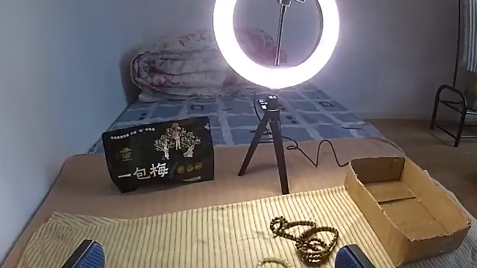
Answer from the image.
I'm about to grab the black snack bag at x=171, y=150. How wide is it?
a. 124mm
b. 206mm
a
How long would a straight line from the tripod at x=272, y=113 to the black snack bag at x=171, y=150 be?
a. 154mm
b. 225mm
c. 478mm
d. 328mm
b
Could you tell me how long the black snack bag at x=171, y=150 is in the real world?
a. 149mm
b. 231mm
b
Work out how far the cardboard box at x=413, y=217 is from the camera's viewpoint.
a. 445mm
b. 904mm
a
